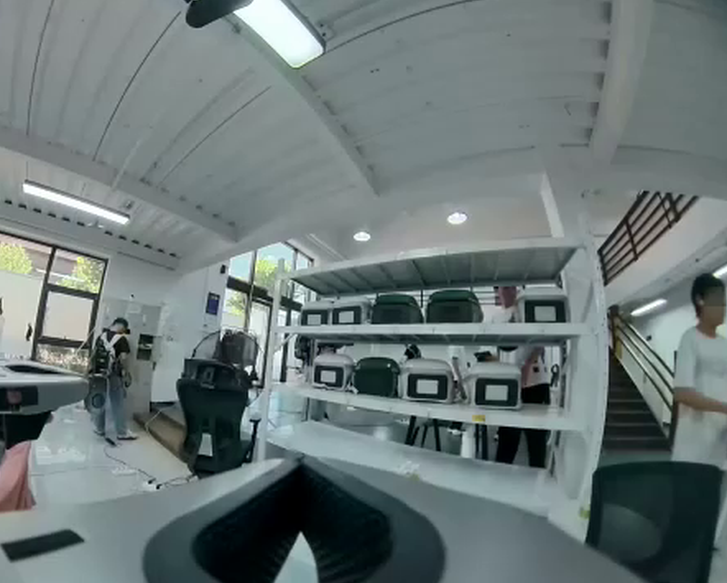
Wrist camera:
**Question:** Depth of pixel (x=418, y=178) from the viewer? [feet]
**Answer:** approximately 7 feet

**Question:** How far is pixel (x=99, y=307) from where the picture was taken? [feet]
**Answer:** approximately 8 feet

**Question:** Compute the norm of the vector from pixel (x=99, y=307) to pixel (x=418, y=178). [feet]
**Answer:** approximately 15 feet

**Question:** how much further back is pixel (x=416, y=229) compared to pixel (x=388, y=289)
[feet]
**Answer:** approximately 14 feet

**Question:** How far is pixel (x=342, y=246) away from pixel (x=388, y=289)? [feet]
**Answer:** approximately 18 feet

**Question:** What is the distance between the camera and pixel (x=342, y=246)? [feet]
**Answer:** approximately 24 feet

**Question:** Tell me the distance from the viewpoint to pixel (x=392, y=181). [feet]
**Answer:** approximately 7 feet

